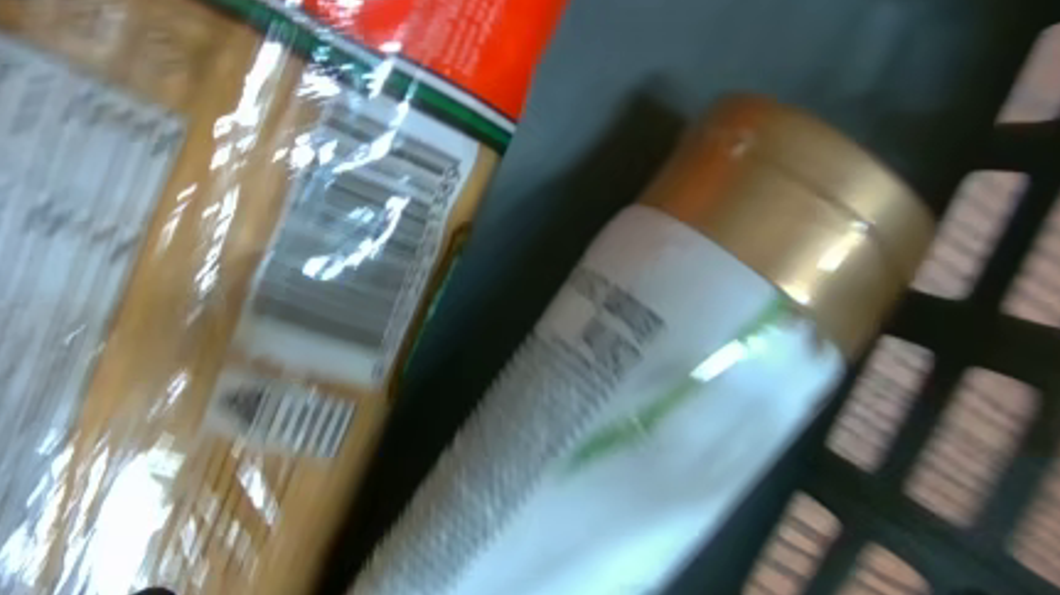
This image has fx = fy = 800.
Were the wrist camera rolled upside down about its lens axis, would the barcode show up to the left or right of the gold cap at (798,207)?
right

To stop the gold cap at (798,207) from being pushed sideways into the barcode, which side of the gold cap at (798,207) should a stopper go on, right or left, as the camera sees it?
left

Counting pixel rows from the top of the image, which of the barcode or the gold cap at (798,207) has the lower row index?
the gold cap

